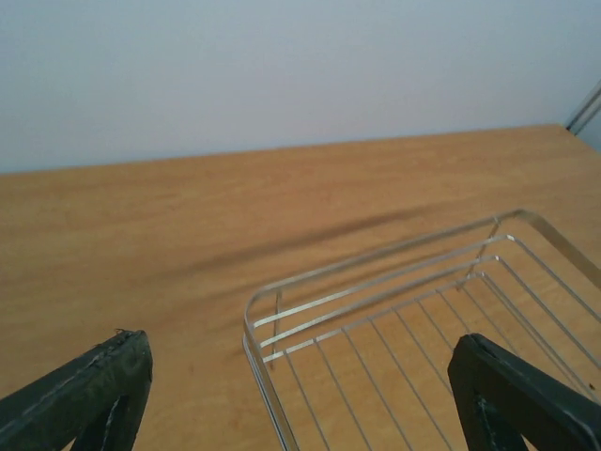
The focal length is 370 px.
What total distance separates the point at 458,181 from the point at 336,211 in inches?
8.86

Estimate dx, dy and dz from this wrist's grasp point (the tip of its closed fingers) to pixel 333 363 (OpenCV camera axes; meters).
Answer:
(0.033, 0.095, 0.241)

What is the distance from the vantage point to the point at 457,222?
50.0 cm

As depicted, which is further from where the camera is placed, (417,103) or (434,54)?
(417,103)

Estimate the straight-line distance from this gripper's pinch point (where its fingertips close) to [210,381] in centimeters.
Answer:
24.4

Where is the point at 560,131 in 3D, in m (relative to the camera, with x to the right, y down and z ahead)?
(0.542, -0.189, 0.751)

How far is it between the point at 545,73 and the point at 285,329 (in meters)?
0.647

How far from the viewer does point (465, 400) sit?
8.7 centimetres

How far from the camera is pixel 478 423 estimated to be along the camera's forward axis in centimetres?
8.1

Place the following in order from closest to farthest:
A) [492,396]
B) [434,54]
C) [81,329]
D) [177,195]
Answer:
1. [492,396]
2. [81,329]
3. [177,195]
4. [434,54]

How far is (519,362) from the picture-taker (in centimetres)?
7.3

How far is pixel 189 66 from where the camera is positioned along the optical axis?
1.321 ft

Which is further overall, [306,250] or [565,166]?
[565,166]

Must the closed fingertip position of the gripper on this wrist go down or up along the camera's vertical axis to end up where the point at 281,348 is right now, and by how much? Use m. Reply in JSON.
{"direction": "down", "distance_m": 0.081}

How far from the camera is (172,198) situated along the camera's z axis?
0.431 meters

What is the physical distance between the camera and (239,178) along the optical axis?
1.562ft

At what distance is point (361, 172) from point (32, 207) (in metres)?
0.404

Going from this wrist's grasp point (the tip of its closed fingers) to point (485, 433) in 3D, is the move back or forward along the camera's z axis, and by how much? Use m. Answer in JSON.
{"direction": "back", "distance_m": 0.017}

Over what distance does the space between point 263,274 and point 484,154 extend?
466 millimetres

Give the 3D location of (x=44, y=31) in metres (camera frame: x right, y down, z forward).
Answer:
(-0.228, -0.173, 0.329)

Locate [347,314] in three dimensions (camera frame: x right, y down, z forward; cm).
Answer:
(5.1, 9.3, 37.4)

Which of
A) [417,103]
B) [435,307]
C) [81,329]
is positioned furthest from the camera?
[417,103]

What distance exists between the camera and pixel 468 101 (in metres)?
0.624

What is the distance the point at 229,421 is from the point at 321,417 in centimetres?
7.5

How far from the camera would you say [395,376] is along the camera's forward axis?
33.9 centimetres

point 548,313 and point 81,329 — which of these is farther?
point 548,313

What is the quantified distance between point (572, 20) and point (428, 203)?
1.240ft
